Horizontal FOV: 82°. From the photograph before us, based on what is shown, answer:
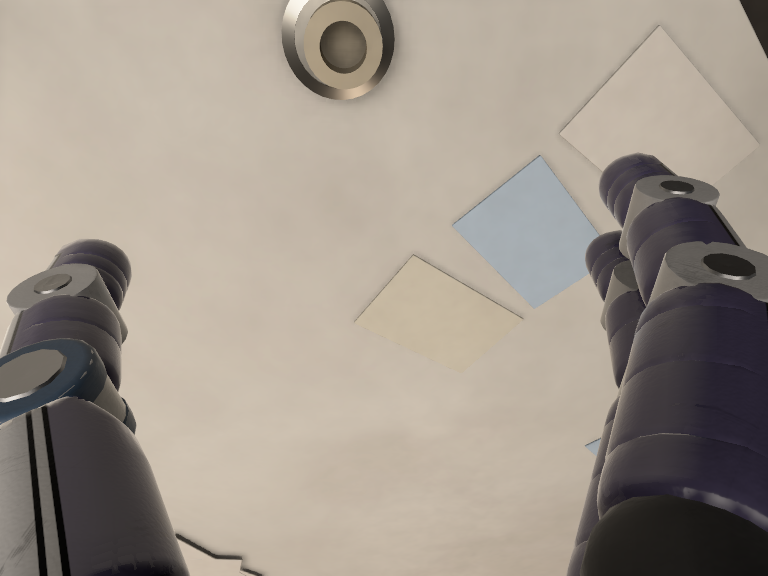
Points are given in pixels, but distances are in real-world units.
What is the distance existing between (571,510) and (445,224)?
0.755 m

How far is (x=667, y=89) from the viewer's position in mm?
402

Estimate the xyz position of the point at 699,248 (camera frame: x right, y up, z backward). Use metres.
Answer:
(0.054, 0.007, -0.076)

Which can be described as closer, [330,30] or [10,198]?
[330,30]

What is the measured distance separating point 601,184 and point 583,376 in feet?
1.965

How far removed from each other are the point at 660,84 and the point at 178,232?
479mm

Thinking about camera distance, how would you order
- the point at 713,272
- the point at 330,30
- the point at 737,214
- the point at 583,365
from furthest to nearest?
the point at 583,365
the point at 737,214
the point at 330,30
the point at 713,272

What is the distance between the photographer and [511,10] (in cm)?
35.7

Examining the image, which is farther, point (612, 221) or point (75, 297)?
point (612, 221)

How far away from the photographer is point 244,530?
0.861 meters

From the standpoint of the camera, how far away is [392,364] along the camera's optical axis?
603 mm

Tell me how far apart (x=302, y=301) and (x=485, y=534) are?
0.738 metres

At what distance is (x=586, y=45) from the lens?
1.237 ft

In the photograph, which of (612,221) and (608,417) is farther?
(612,221)

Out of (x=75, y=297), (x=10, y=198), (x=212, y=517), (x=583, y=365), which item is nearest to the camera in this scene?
(x=75, y=297)

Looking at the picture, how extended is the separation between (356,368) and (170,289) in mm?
251

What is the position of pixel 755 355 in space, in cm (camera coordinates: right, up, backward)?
(4.6, -0.8, -5.5)

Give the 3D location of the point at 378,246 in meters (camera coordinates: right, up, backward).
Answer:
(-0.006, 0.045, -0.485)

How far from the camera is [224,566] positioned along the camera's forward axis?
930 millimetres

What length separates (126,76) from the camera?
1.200ft

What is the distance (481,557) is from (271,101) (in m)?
1.063

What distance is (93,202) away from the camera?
1.412 ft

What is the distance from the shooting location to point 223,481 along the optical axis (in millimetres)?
750
